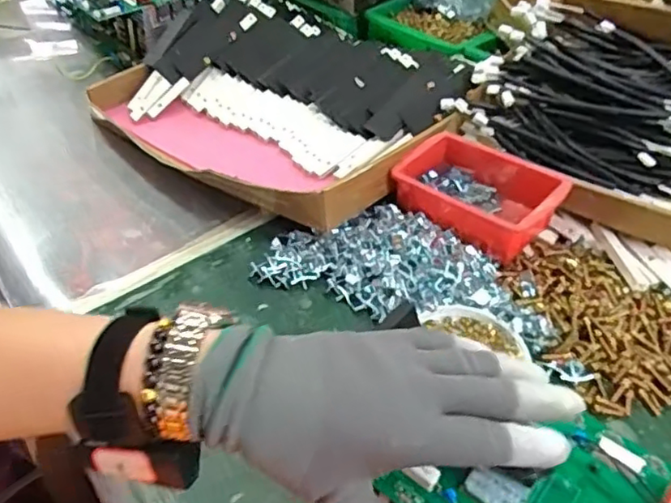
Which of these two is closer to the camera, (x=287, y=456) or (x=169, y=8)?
(x=287, y=456)

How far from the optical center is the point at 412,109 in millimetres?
718

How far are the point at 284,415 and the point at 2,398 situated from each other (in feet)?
0.539

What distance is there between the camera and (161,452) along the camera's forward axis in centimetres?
33.6

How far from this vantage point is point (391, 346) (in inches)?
13.15

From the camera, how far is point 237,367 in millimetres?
298

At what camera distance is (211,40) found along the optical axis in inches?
33.82

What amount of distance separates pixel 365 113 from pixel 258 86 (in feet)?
0.613

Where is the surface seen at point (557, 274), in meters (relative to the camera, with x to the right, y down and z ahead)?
(0.197, 0.021, 0.599)

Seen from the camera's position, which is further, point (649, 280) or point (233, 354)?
point (649, 280)

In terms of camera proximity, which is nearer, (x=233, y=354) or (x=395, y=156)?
(x=233, y=354)

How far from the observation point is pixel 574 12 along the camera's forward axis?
2.513ft

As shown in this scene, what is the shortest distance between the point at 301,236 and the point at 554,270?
0.784 feet

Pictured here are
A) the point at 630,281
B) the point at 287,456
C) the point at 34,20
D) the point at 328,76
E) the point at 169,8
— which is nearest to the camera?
the point at 287,456

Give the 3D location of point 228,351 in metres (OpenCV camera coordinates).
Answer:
(-0.055, 0.050, 0.302)

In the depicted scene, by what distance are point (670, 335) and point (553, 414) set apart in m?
0.293

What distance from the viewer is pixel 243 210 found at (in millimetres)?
695

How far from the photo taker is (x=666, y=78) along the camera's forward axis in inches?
27.65

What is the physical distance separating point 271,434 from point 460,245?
0.367 metres

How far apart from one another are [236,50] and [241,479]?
2.055ft

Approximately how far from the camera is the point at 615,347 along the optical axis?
0.554 m

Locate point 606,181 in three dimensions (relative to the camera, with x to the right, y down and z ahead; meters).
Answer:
(0.259, -0.069, 0.651)

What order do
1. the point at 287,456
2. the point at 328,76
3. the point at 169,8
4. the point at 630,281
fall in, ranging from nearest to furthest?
1. the point at 287,456
2. the point at 630,281
3. the point at 328,76
4. the point at 169,8
